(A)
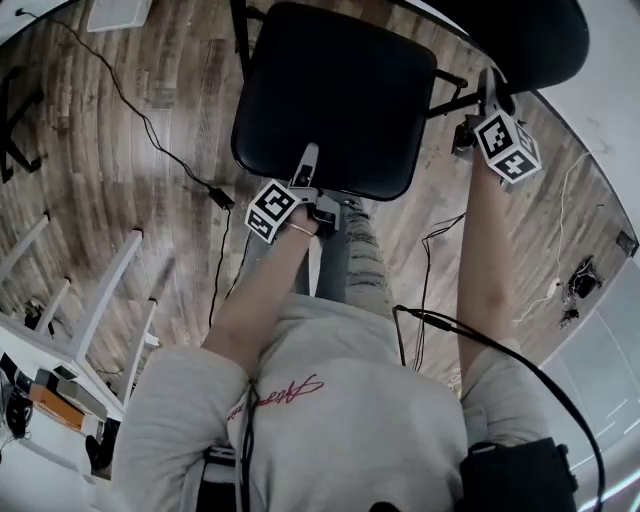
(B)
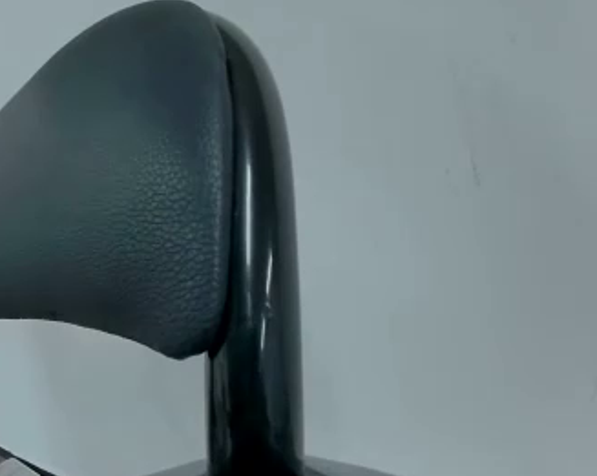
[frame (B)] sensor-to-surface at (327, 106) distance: 31.5 cm
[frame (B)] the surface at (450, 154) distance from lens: 29.1 cm
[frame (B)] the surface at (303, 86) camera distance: 32.4 cm
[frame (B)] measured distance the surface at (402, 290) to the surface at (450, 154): 15.5 cm
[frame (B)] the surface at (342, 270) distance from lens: 29.7 cm
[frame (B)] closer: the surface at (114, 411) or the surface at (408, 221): The surface at (408, 221)
